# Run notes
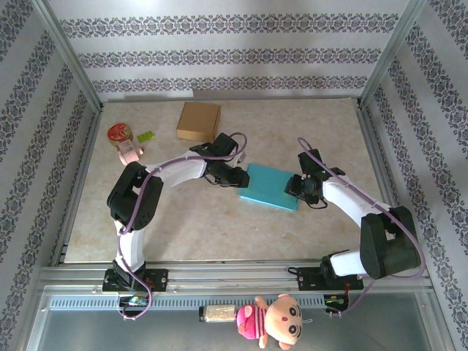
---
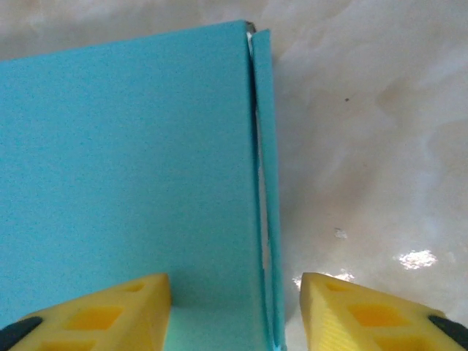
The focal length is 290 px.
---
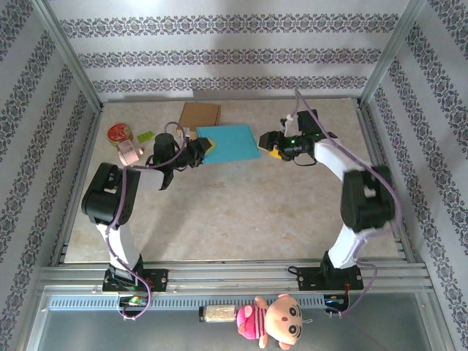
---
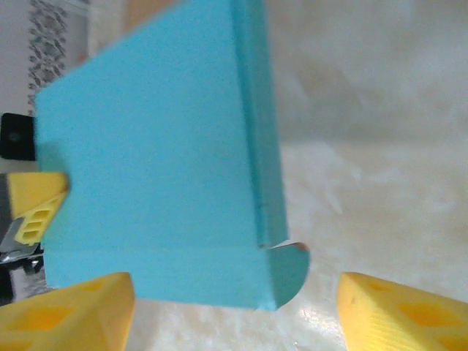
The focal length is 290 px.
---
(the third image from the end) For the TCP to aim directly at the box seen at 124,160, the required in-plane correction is 37 millimetres left and 37 millimetres up.
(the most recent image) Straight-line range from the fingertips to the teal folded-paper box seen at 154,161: 90 millimetres.
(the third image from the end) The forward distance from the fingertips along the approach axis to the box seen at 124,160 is 19 millimetres.
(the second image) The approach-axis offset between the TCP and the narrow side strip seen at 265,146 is 14 millimetres.
